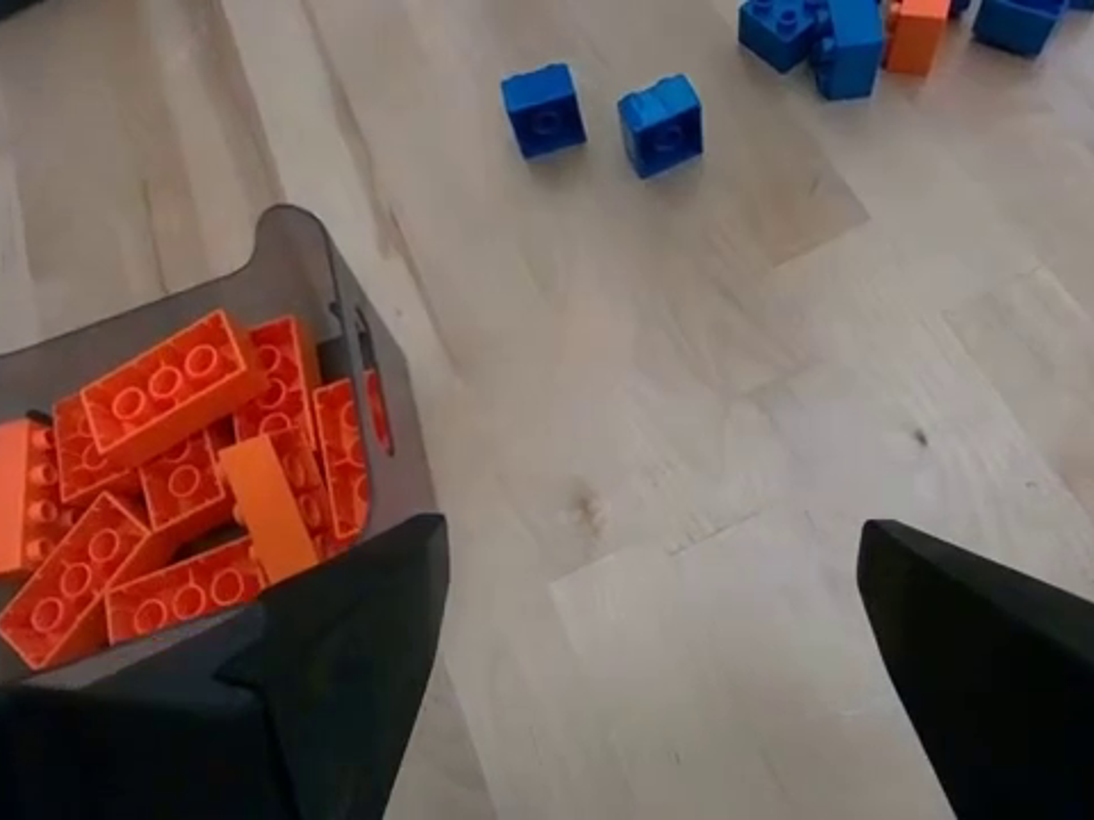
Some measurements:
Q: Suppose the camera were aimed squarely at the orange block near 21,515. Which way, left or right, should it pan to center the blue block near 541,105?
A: right
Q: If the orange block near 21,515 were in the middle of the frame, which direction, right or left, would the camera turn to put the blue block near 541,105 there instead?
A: right
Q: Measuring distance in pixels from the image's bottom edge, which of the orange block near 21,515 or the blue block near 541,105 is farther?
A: the blue block
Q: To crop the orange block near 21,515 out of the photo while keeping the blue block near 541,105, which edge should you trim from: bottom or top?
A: bottom
